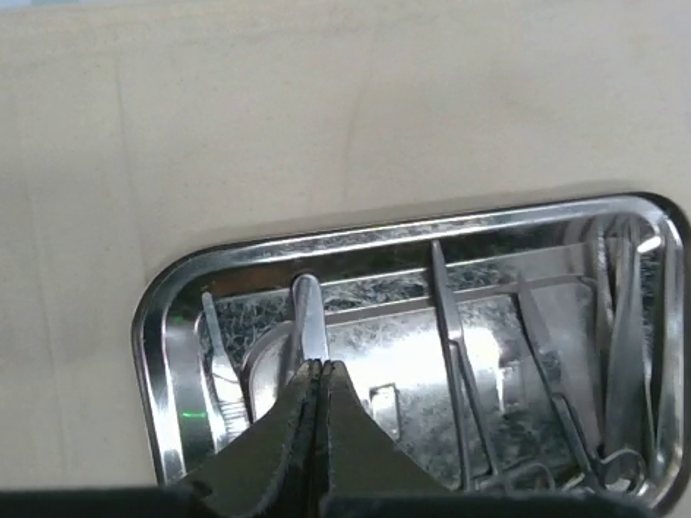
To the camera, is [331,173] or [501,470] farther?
[501,470]

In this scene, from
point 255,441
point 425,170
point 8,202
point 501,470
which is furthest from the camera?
point 501,470

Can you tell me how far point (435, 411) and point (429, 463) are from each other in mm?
23

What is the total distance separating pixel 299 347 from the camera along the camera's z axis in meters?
0.225

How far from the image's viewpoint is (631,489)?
0.885 feet

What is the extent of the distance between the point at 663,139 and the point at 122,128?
0.757 feet

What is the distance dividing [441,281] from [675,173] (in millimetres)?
127

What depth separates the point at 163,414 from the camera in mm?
213

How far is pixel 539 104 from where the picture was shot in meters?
0.241

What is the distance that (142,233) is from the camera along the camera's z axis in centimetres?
20.9

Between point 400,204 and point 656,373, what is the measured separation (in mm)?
151

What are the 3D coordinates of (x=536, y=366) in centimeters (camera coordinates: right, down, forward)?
(8.5, 4.8, 25.2)

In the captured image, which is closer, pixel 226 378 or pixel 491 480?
pixel 226 378

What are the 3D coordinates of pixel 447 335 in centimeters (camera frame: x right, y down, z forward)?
(4.3, 3.2, 23.8)

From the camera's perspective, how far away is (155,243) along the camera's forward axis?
0.689 feet

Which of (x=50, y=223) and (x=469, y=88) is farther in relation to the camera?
(x=469, y=88)

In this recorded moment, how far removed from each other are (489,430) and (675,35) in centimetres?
19.6

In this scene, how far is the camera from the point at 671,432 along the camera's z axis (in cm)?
27.2

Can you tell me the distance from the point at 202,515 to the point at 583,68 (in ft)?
0.836

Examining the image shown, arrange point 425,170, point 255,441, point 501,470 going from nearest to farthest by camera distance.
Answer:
point 255,441
point 425,170
point 501,470

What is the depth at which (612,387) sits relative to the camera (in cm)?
26.0

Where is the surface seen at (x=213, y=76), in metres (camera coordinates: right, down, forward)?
(-0.048, -0.066, 0.209)

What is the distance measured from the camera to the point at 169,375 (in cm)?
21.3
